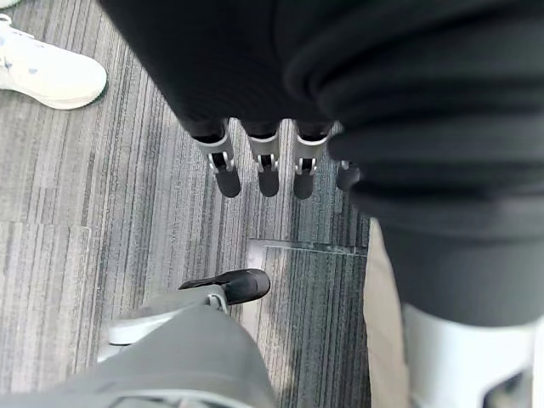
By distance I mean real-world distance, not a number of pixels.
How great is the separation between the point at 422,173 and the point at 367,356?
0.600m

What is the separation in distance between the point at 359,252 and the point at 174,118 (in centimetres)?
47.6

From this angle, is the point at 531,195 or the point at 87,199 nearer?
the point at 531,195

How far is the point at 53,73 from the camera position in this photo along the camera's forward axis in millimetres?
456

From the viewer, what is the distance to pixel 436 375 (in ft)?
0.219

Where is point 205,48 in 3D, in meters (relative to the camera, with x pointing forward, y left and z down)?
(0.061, 0.017, -0.039)

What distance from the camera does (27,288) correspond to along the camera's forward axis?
1.598 ft

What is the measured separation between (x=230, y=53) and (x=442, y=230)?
0.063 meters

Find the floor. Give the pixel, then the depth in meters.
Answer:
[85,213], 0.499 meters

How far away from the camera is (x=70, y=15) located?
0.515 meters

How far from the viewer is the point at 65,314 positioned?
1.616 feet

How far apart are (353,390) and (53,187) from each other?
0.724 metres

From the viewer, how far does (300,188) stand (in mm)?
191

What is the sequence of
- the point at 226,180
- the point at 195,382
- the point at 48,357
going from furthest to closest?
1. the point at 48,357
2. the point at 226,180
3. the point at 195,382

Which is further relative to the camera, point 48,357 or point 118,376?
point 48,357

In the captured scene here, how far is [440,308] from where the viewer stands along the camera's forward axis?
0.203 feet

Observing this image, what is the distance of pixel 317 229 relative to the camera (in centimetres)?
54.5

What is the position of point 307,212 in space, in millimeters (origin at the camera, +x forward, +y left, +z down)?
(544, -60, 0)
